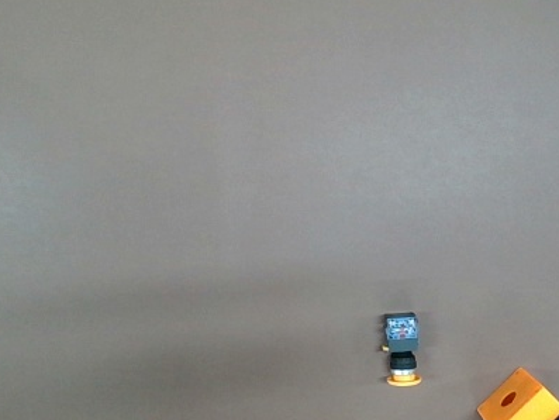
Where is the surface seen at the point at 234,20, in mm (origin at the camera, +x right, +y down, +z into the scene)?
(-46, -203, 613)

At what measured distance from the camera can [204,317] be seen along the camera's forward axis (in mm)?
621

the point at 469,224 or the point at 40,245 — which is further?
the point at 40,245

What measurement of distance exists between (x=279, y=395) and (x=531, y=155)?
0.39 m

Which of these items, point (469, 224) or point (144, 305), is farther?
point (144, 305)

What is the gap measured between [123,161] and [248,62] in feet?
0.57

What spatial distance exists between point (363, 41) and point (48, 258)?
16.70 inches

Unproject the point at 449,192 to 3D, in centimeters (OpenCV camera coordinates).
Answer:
(18.8, -2.0, 58.8)

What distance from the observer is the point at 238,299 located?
0.62 meters

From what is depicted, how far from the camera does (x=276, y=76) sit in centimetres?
60.8

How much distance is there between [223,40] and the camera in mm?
614

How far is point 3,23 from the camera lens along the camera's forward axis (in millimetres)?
642

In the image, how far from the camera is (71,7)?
633mm

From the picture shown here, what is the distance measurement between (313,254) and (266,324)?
9.6 cm

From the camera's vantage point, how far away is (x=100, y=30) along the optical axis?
2.065 ft

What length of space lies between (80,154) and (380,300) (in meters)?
0.37

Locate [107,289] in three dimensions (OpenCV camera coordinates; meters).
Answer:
(-0.191, 0.091, 0.634)

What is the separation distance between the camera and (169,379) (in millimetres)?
627

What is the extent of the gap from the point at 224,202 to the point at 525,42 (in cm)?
37.2

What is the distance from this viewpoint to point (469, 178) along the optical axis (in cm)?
58.5
